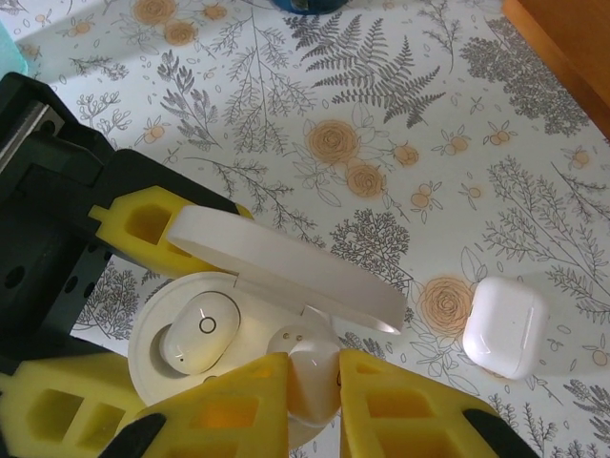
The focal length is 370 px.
(1) What's the earbud located at <204, 328>'s width? Roughly is fine. Answer in a sentence.
Solution: The span of the earbud located at <204, 328> from edge to edge is 15 mm.
(2) How far is the earbud located at <204, 328> from the pale white rounded block located at <505, 329>? Roughly is fine. Answer in a sentence.
Solution: The actual distance between the earbud located at <204, 328> and the pale white rounded block located at <505, 329> is close to 197 mm.
(3) Along its longest axis, how long is the earbud located at <204, 328>? Roughly is fine. Answer in a sentence.
Solution: The overall length of the earbud located at <204, 328> works out to 21 mm.
